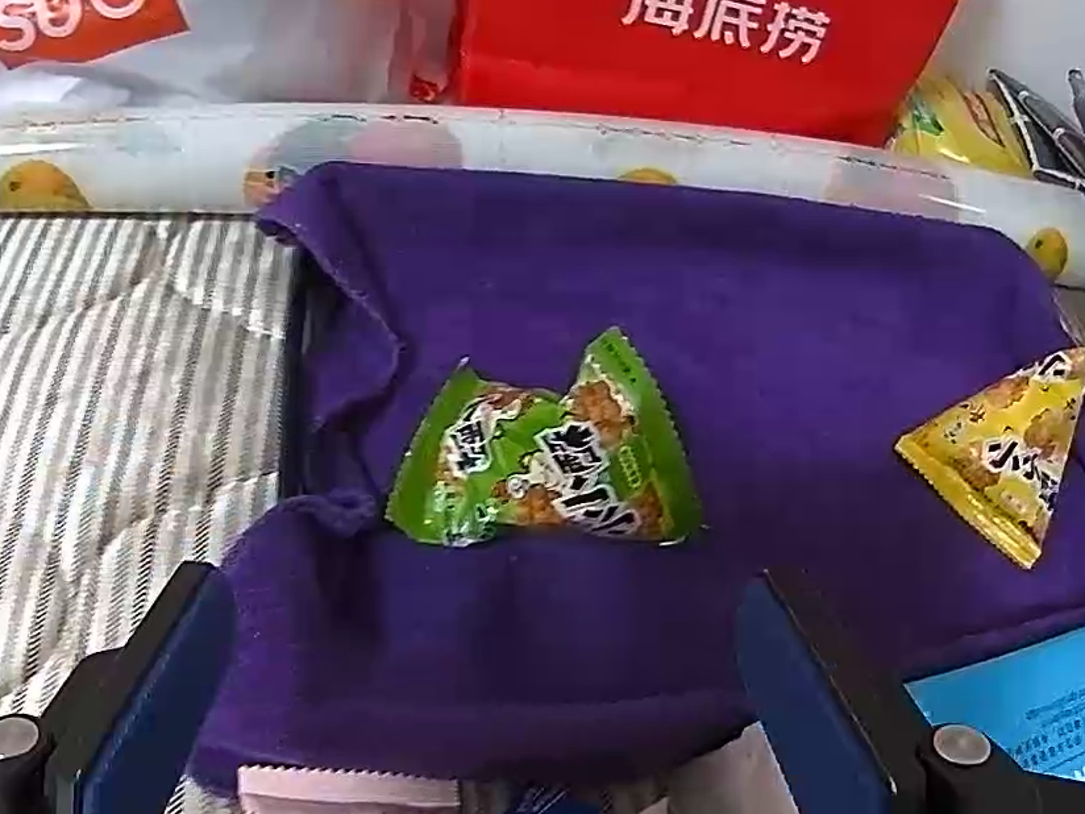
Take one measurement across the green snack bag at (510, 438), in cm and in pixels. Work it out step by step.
Real size ≈ 7.6 cm
Opposite edges: (412, 440), (677, 435)
Apparent size = √((677 − 412)² + (440 − 435)²) = 265 px
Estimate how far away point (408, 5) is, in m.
0.41
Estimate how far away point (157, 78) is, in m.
0.29
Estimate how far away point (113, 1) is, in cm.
26.1
